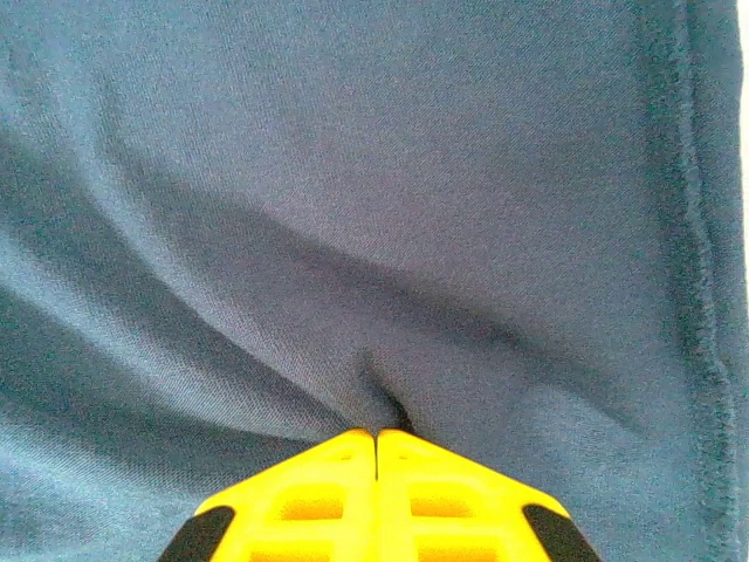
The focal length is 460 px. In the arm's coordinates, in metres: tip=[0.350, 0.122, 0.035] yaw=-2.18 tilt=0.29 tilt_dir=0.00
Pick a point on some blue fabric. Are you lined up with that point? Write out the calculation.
Blue fabric: at (306, 221)
Spot straight below the gripper: (386, 420)
Error right in the image ≈ -0.016 m
Error up in the image ≈ 0.046 m
Image right, in the arm's axes = (cos(yaw), sin(yaw)) = (cos(-2.18), sin(-2.18)) = (-0.572, -0.820)
Image up, in the arm's axes = (-sin(yaw), cos(yaw)) = (0.820, -0.572)
Move = error right × image right + error up × image up = -0.016 × (-0.572, -0.820) + 0.046 × (0.820, -0.572) = (0.047, -0.013) m
Target = tip + move = (0.350, 0.122) + (0.047, -0.013) = (0.397, 0.109) m
Length of the move = √(0.047² + (-0.013)²) = 0.049 m
Lined up (within 0.02 m)? 0.049 ≥ 0.02, so no
